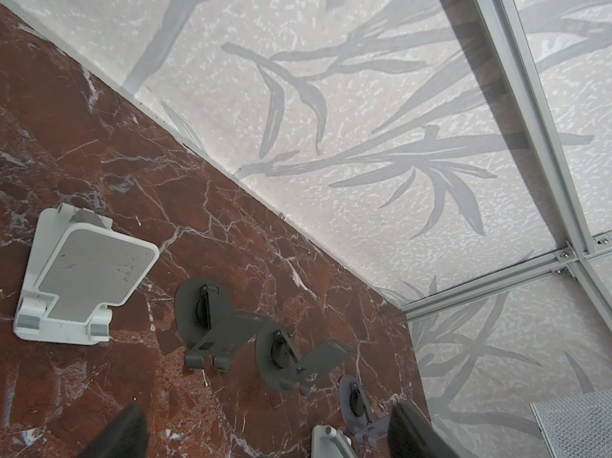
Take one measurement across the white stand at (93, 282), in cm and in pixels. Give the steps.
Physical size ≈ 8.8 cm
Edges: (27, 267), (132, 292)
Size in pixels = √((132 - 27)² + (292 - 267)²) = 108 px
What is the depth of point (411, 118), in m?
0.501
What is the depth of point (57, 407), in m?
0.249
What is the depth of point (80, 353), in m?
0.275
